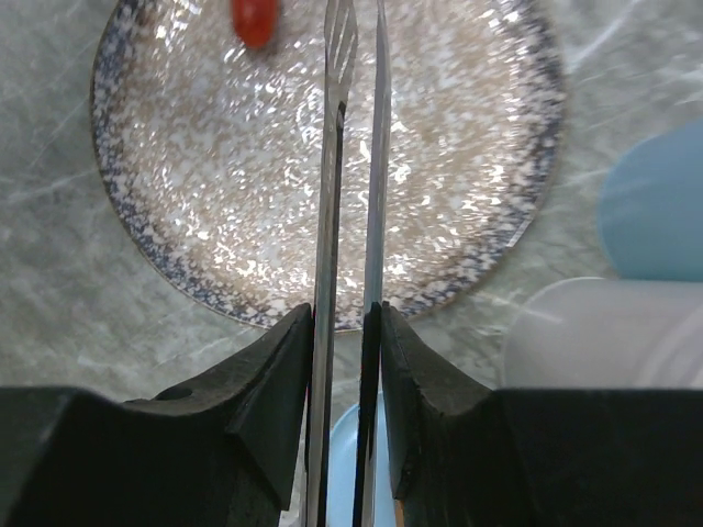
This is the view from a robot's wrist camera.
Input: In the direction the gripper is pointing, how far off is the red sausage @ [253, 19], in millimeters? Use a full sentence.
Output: For the fingertips to be even with the red sausage @ [253, 19], the arm must advance 176 millimeters.
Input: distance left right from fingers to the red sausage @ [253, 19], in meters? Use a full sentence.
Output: Compared with the fingertips, the red sausage @ [253, 19] sits off to the side by 0.056 meters to the left.
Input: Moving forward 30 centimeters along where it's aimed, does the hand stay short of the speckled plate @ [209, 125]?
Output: no
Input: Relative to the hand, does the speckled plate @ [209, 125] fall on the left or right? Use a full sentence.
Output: In this image, the speckled plate @ [209, 125] sits on the gripper's left.
